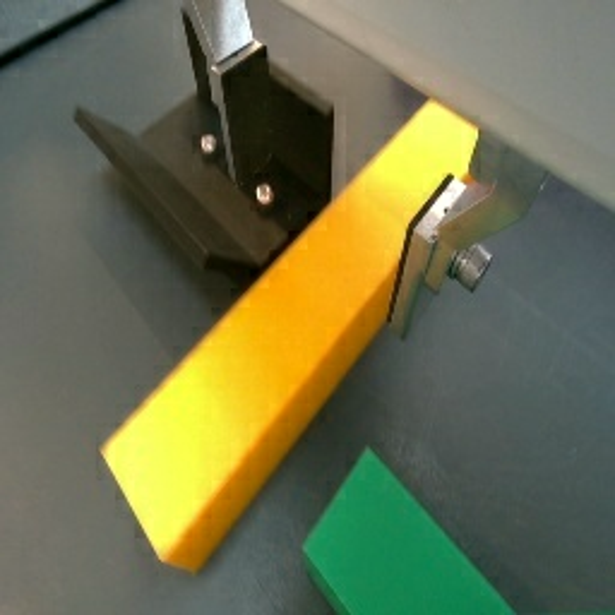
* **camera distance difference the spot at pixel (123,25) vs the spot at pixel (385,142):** 3.0 inches
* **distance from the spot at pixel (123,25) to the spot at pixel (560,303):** 14.2 inches
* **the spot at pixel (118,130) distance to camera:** 9.0 inches
